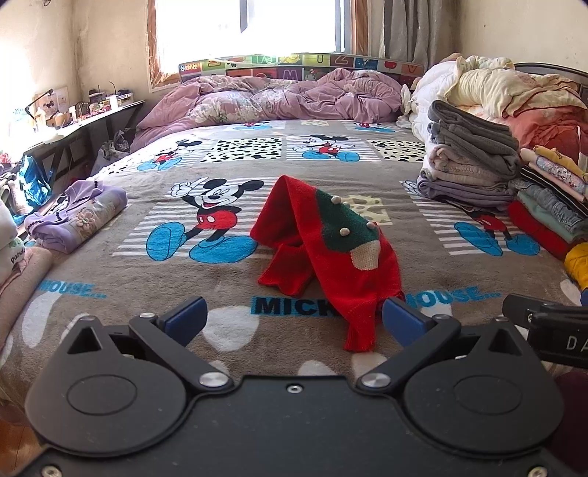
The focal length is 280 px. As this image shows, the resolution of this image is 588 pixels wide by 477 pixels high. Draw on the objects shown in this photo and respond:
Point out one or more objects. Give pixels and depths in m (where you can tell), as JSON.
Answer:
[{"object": "Mickey Mouse blanket", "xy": [228, 294], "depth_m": 0.361}, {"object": "folded lilac garment", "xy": [79, 217], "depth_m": 0.446}, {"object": "red knitted sweater", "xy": [323, 250], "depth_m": 0.354}, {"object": "purple duvet", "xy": [264, 97], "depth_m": 1.449}, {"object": "cluttered shelf", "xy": [73, 121]}]

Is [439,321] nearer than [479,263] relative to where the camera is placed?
Yes

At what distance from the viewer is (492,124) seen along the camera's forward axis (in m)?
0.503

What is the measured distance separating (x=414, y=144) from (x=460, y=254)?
0.772 metres

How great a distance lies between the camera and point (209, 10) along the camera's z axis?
1.373 metres

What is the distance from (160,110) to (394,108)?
4.749ft

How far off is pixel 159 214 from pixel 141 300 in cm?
26.4

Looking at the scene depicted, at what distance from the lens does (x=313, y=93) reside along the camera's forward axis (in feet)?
4.879

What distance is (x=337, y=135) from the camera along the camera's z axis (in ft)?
3.601

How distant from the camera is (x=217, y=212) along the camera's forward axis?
0.550 metres

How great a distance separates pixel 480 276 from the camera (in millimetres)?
371

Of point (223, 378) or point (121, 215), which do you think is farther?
point (121, 215)

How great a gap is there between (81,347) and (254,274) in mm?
330

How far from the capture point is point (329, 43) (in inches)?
62.48

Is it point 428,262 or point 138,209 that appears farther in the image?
point 138,209

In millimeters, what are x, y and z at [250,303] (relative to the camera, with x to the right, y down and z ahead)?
(-60, 88, 348)

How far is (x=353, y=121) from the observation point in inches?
54.70

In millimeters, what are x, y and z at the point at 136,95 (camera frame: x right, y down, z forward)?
(-1204, -1068, 1615)
